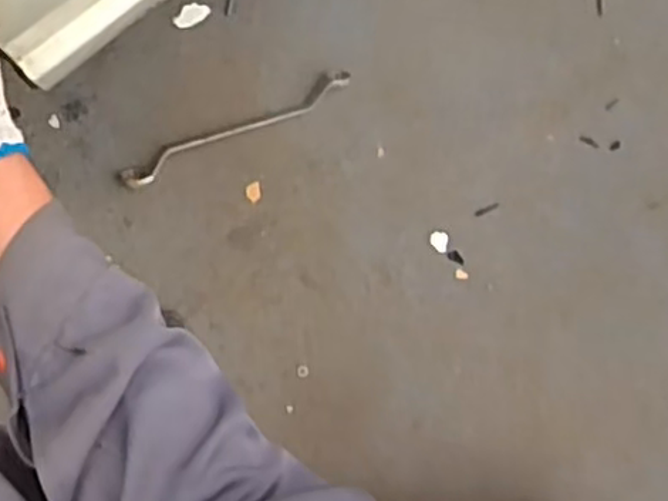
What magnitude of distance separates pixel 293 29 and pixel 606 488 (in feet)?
3.157

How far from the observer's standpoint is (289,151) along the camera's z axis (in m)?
1.369

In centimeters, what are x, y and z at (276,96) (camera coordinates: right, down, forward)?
(-9.4, -25.0, 137.5)

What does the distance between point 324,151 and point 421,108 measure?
0.182 m

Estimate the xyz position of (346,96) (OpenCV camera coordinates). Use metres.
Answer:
(0.019, -0.251, 1.389)

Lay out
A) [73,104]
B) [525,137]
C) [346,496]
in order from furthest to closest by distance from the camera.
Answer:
[525,137] → [73,104] → [346,496]

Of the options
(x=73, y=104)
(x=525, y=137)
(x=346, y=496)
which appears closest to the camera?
(x=346, y=496)

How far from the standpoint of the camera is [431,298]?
1447 mm

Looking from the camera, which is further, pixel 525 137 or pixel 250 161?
pixel 525 137

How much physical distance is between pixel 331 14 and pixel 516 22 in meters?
0.333

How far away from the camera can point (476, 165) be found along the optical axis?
57.46 inches

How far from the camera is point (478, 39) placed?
1.456 meters

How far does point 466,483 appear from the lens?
147.3cm

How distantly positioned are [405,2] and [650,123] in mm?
490

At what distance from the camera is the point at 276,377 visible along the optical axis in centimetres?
138.5

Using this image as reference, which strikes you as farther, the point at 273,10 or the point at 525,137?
the point at 525,137

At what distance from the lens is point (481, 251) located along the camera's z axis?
1466 millimetres

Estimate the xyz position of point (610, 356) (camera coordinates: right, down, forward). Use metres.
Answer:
(0.483, 0.186, 1.537)

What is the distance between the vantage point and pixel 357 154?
1.401 metres

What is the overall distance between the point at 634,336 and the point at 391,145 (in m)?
0.566

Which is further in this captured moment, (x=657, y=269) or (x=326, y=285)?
(x=657, y=269)

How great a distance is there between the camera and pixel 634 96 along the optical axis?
1.514m

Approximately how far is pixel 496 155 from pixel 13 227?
1159 millimetres
